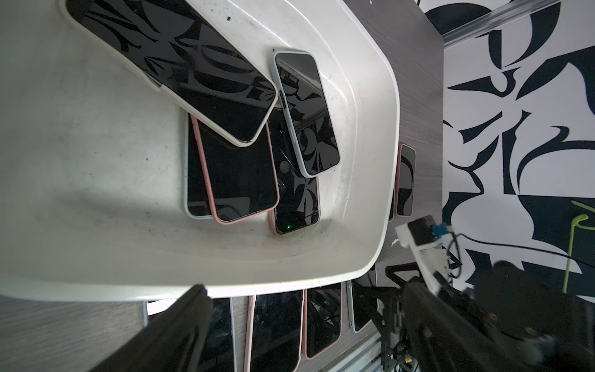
The lateral move that lines the hand up with the pink-cased phone near 195,120 is 0.095 meters left.
The hand-frame displacement from the fingertips to the top phone near 296,75 is 0.005 meters left, 0.080 meters up and 0.233 meters forward.
The forward distance from the fingertips along the gripper's axis to the pink-cased phone near 195,120 is 0.128 meters.
